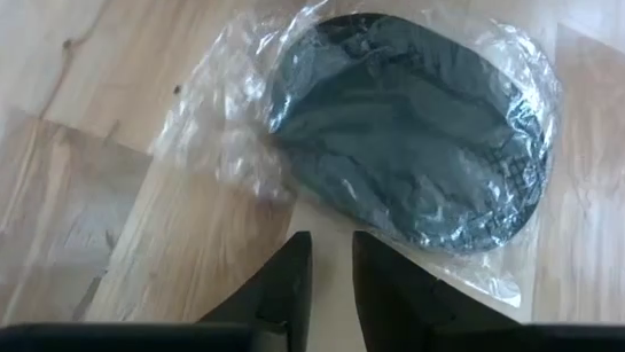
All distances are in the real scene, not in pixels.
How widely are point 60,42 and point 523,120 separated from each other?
156mm

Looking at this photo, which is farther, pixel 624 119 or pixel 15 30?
pixel 624 119

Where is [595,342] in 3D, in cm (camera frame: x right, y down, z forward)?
(2.7, 1.6, 3.5)

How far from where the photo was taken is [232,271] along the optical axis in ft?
0.341

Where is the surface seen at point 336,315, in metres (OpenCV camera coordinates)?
(0.007, 0.041, 0.109)

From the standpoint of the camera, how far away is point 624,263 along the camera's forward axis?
0.464ft

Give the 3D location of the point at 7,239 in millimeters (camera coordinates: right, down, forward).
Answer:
(-78, 16, 91)

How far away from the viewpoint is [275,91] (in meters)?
0.120

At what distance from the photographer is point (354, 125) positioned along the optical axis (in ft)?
0.397

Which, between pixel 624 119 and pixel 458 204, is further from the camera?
pixel 624 119

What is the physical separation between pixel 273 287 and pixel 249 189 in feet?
0.152

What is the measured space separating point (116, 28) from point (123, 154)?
0.133 feet

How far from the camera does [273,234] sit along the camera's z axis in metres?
0.109

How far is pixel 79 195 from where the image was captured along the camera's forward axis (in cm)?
9.8

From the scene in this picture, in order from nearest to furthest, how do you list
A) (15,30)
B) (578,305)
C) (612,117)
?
(15,30) < (578,305) < (612,117)

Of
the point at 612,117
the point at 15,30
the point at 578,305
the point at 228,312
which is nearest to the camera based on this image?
the point at 228,312

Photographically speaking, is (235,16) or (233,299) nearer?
(233,299)

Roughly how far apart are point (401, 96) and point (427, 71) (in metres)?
0.015

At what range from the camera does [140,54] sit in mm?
112

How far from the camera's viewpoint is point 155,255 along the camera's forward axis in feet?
0.327

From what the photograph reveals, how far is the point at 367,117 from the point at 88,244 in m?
0.090

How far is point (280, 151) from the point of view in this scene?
116mm

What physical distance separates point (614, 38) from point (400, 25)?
0.112 metres
